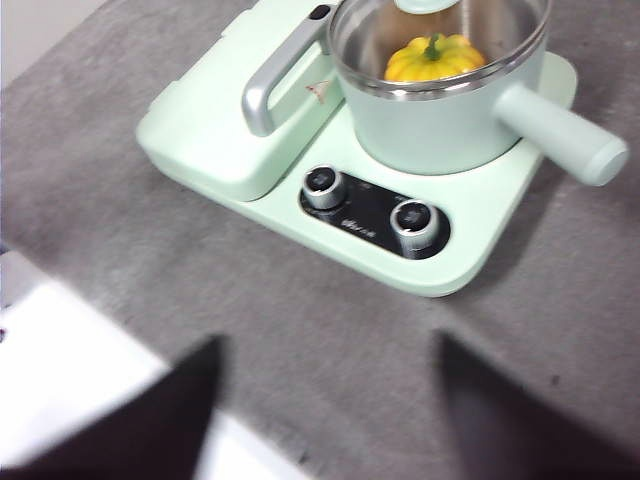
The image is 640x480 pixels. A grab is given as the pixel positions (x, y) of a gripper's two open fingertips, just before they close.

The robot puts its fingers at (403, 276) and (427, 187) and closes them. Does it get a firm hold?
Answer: No

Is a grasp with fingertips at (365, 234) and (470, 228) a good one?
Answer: Yes

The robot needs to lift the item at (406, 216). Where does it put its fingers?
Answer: [[380, 235], [453, 222]]

